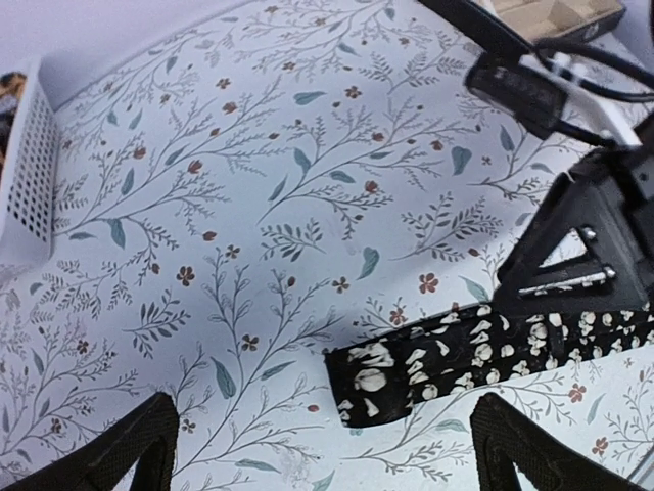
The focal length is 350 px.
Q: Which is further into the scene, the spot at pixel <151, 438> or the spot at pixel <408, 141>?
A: the spot at pixel <408, 141>
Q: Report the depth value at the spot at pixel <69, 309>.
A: 27.2 centimeters
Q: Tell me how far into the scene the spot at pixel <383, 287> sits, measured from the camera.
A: 26.4 centimeters
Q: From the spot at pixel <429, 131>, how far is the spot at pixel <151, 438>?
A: 31.7 centimeters
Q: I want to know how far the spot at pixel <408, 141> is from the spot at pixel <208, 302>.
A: 22.4 centimeters
